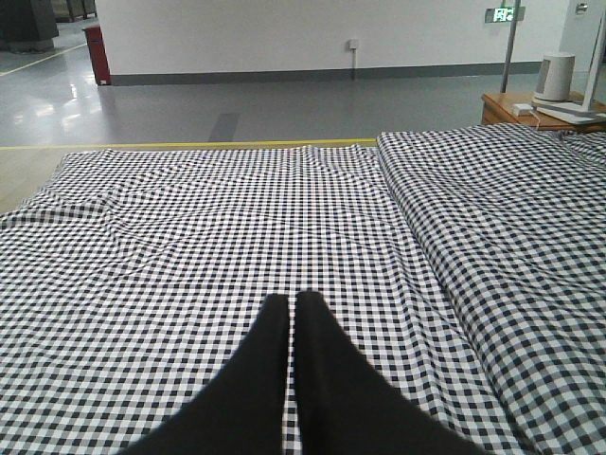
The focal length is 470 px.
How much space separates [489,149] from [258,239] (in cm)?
66.9

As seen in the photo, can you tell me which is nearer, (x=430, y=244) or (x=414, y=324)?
(x=414, y=324)

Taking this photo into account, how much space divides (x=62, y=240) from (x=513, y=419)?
92.4 cm

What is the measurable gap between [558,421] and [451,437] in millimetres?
575

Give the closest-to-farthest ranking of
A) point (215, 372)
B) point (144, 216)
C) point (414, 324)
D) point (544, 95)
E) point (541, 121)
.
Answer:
point (215, 372) < point (414, 324) < point (144, 216) < point (541, 121) < point (544, 95)

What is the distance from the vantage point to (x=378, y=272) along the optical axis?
890 millimetres

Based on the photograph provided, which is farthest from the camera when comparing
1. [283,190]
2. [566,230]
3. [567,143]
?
[567,143]

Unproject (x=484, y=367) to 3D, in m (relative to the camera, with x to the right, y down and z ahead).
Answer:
(0.265, 0.220, 0.651)

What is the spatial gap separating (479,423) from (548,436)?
0.090m

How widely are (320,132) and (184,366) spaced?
2760mm

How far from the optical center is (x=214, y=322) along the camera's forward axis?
77.7 centimetres

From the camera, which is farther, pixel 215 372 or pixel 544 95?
pixel 544 95

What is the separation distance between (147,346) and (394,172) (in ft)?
2.478

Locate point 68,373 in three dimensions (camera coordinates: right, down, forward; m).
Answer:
(-0.326, 0.243, 0.691)

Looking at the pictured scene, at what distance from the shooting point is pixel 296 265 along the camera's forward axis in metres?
0.923

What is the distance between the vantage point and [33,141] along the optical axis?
331.0 cm

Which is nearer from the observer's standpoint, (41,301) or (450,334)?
(450,334)

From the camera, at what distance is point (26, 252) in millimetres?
1000

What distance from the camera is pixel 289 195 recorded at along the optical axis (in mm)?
1206

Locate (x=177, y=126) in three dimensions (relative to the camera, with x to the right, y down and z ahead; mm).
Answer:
(-863, -609, 3535)

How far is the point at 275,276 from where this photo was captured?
35.22 inches

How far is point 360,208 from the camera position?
113.1cm

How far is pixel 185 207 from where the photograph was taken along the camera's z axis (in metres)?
1.166
